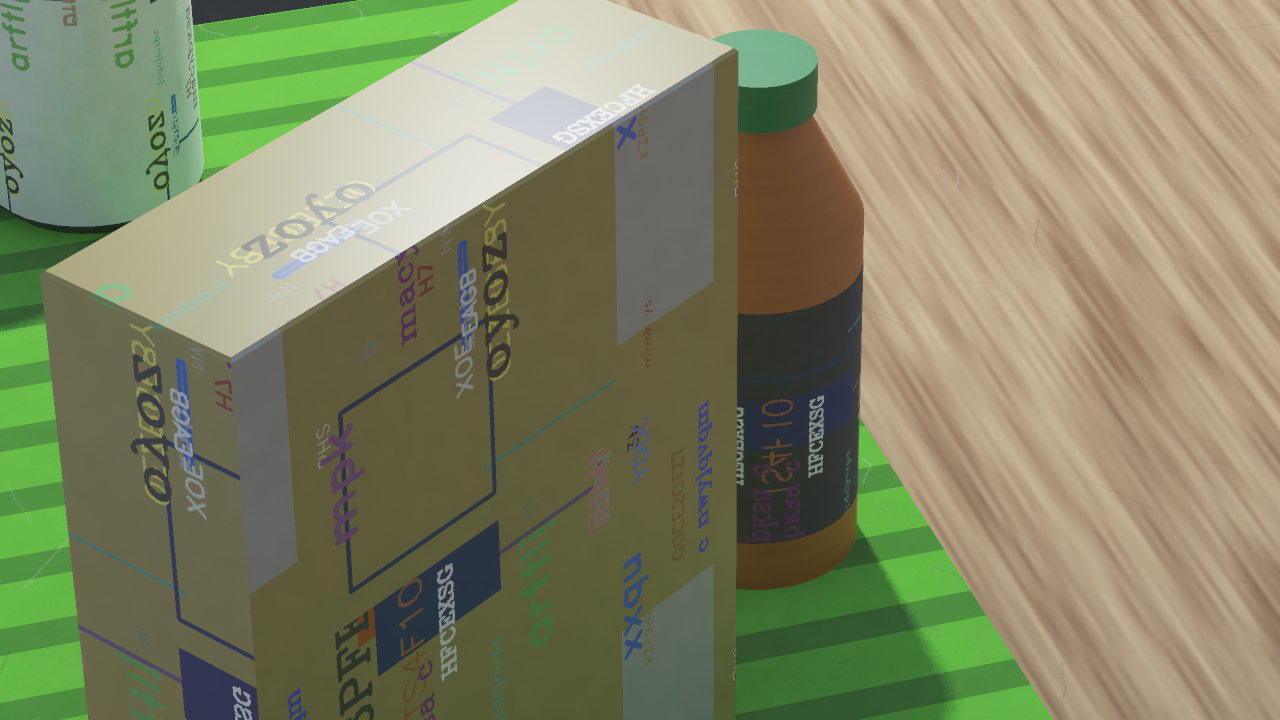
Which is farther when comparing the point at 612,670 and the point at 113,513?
the point at 612,670

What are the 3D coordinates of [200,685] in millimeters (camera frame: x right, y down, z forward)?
(-92, 68, 836)

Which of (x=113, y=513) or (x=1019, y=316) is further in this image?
(x=1019, y=316)

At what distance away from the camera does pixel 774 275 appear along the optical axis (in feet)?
3.26

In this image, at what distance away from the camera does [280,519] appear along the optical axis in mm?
810

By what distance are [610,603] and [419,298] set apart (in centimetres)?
12.8

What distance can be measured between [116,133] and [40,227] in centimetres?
4.4

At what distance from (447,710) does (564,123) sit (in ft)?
0.44

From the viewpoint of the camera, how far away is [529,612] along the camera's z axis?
0.90m

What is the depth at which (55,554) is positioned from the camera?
41.81 inches

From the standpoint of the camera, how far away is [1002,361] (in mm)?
1138

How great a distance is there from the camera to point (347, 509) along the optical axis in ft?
2.71

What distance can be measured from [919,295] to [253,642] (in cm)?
39.4

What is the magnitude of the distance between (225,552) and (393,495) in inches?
1.76

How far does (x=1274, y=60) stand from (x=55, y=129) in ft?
1.29

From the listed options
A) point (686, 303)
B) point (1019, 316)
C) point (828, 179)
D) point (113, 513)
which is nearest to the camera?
point (113, 513)

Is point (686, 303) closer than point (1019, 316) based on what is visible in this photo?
Yes

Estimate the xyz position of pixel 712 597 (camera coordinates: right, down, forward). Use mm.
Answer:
(17, 57, 957)

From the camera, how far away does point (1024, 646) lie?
3.366 ft

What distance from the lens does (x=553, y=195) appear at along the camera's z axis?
0.85 m

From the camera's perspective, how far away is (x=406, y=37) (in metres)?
1.30

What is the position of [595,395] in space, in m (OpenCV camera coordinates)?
(-0.010, 0.008, 0.886)

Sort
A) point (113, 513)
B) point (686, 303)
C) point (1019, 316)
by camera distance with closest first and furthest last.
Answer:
1. point (113, 513)
2. point (686, 303)
3. point (1019, 316)
